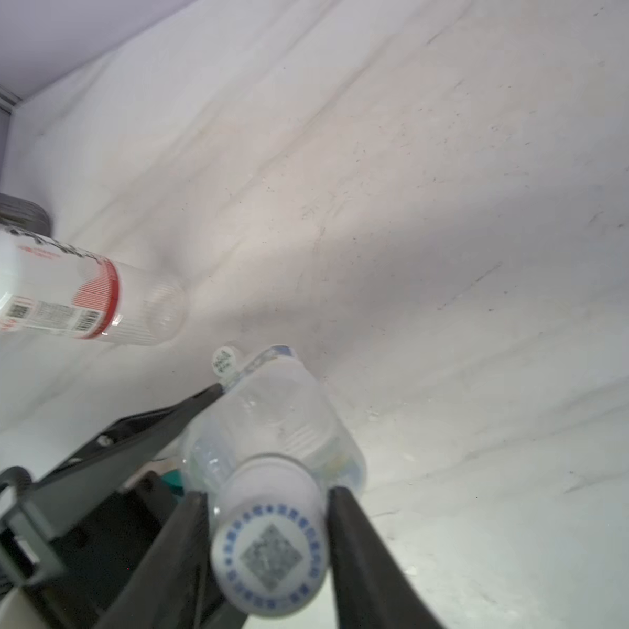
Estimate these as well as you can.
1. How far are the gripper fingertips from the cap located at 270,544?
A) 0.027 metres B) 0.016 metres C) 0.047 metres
B
